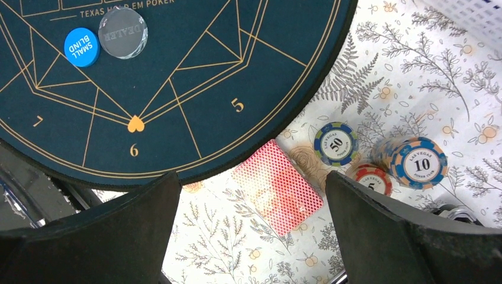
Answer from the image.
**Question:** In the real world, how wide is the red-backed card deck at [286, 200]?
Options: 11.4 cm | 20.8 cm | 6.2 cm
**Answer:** 6.2 cm

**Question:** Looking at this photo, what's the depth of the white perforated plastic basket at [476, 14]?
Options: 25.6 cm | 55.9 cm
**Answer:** 25.6 cm

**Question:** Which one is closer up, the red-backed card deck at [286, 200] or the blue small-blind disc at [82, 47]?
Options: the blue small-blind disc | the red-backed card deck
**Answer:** the red-backed card deck

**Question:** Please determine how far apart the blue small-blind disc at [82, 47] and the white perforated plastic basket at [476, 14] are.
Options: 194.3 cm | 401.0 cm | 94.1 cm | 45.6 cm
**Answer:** 45.6 cm

